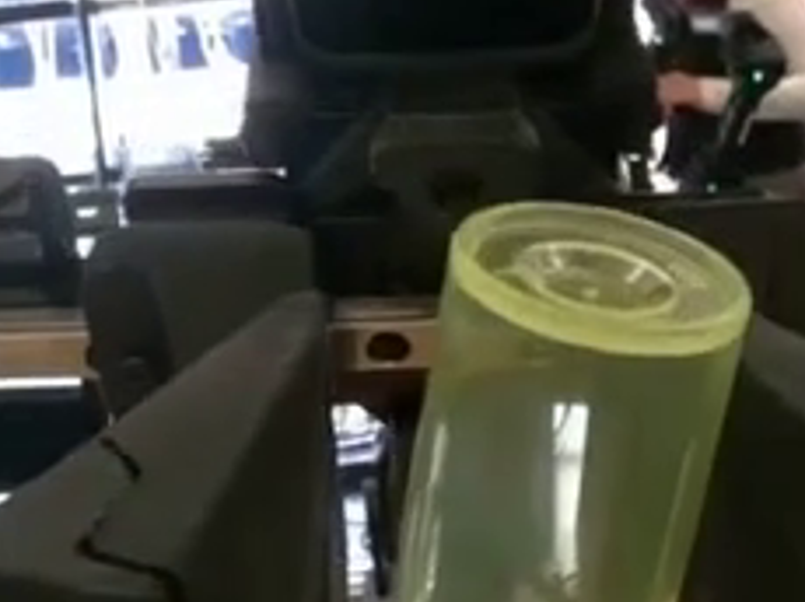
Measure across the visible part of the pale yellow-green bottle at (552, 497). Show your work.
Physical size: about 2.2 cm
Edge pixels: (413, 472), (695, 523)
Size in the image = sqrt((695 - 413)^2 + (523 - 472)^2) = 287 px
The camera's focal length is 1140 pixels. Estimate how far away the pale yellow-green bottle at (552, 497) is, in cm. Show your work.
Depth = focal length * physical size / size in the image = 1140 * 2.2 / 287 = 8.7 cm
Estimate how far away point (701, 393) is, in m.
0.083
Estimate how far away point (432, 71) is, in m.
0.168
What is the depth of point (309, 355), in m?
0.092
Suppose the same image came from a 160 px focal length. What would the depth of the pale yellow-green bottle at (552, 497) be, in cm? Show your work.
Depth = focal length * physical size / size in the image = 160 * 2.2 / 287 = 1.2 cm
